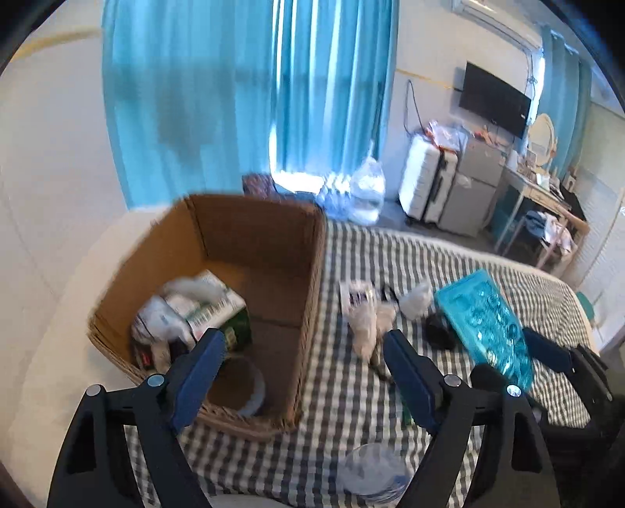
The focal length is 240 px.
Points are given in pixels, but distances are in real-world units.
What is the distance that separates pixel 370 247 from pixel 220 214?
0.278 meters

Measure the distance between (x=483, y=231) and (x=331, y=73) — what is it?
6.002 ft

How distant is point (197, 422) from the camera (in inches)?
9.44

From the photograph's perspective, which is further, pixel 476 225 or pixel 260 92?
pixel 476 225

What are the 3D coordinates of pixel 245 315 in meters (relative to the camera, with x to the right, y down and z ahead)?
(-0.068, 0.058, 0.279)

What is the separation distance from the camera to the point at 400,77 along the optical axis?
125.4cm

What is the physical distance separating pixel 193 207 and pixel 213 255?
0.101 metres

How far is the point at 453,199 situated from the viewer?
1435mm

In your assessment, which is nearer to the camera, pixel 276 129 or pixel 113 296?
pixel 113 296

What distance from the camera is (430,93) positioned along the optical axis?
1266 millimetres

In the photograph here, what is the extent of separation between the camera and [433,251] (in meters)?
0.448

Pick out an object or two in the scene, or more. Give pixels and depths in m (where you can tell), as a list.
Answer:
- green carton (219, 313): 0.253 m
- cardboard box (313, 250)
- checked cloth (391, 258): 0.439 m

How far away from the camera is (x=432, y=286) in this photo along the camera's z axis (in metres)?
0.408

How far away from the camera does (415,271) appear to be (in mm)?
428

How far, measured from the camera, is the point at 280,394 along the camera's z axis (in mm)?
274

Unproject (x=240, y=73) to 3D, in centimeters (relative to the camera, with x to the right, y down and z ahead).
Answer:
(-36.8, -114.5, 104.6)

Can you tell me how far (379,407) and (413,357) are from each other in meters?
0.241

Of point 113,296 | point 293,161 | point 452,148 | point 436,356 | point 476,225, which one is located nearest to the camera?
point 113,296
